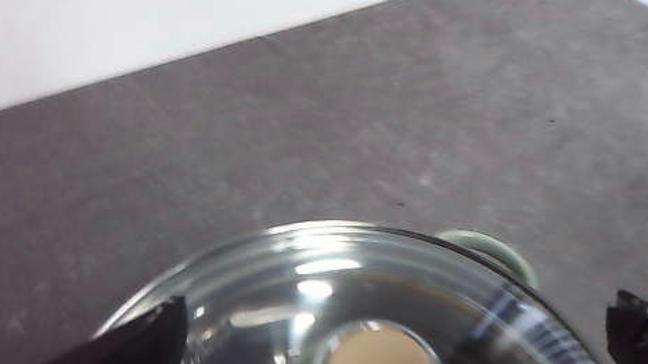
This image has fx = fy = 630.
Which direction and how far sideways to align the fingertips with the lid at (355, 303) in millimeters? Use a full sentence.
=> Lining my fingers up with the lid at (355, 303) takes a sideways move of 25 mm to the left.
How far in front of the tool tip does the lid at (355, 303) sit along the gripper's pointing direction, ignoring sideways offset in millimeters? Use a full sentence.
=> The approach depth from the fingertips to the lid at (355, 303) is about 187 mm.
